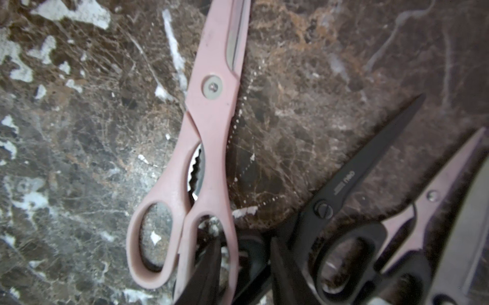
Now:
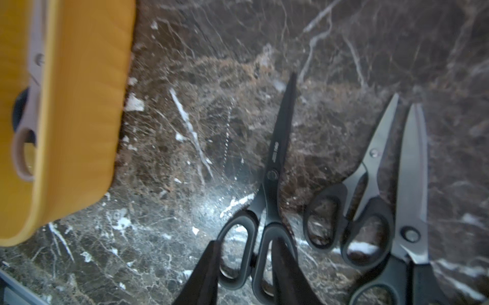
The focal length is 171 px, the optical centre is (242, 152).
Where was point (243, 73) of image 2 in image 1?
[289, 26]
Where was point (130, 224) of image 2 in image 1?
[46, 205]
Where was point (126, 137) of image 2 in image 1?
[66, 65]
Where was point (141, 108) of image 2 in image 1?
[104, 25]
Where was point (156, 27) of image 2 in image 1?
out of view
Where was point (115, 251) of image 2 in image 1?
[11, 240]
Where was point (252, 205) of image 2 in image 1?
[250, 222]
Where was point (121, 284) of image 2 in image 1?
[12, 289]
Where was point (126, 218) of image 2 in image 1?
[42, 194]
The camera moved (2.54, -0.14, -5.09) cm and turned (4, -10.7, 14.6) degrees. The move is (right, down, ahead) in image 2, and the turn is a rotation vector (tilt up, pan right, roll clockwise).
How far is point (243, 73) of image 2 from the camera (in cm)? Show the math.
Same point in image 1: (289, 26)
Lens distortion: small, but non-square pixels can throw off triangulation
Estimated depth ≈ 14.1 cm
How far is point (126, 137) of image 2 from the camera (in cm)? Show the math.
Same point in image 1: (66, 65)
Lens distortion: small
Without the rotation = (66, 65) rotated by (-4, 10.7, -14.6) degrees = (113, 126)
Parallax in x = 113 - 126 = -13 px
Pixels from centre = 113 - 242 = -129 px
Depth = (focal length * move right - pixels from centre * move ahead) / parallax = (171 * 2.54 - (-129) * (-5.09)) / (-13) = (434.34 - 656.61) / (-13) = -222.27 / (-13) = 17.1 cm
